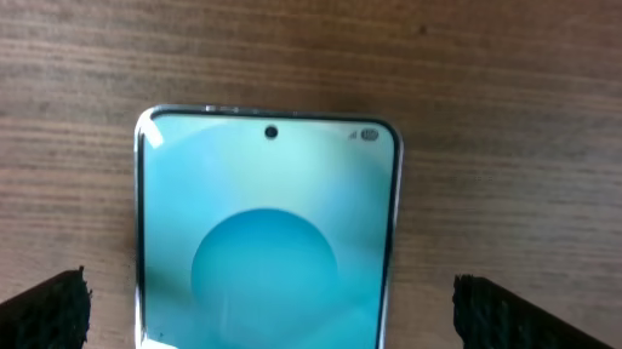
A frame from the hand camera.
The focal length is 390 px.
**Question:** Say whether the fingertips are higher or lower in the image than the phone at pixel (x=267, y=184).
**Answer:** lower

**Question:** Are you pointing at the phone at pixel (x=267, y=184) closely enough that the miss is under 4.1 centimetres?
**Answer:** yep

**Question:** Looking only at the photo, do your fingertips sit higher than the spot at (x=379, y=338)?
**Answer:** yep

